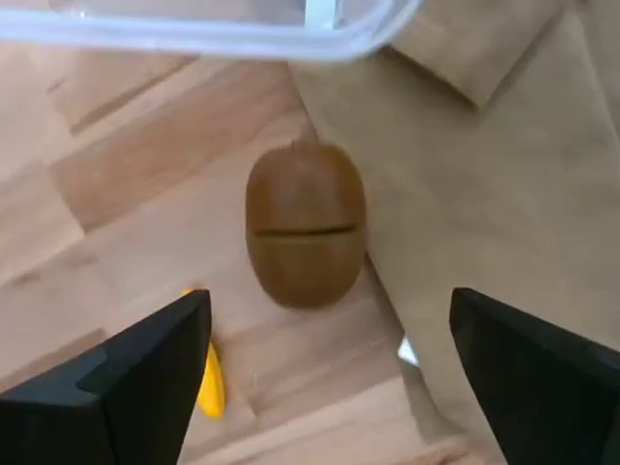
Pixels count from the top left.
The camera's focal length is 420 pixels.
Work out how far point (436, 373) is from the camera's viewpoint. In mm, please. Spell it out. two hundred millimetres
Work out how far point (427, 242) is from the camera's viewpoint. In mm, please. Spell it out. one hundred eighty-seven millimetres
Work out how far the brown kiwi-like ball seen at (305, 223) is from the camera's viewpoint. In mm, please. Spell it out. one hundred fifty millimetres
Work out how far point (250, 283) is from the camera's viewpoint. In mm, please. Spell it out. two hundred seven millimetres
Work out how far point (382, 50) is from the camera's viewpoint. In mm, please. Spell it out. one hundred eighty-one millimetres
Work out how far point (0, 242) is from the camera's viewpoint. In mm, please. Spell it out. two hundred twelve millimetres
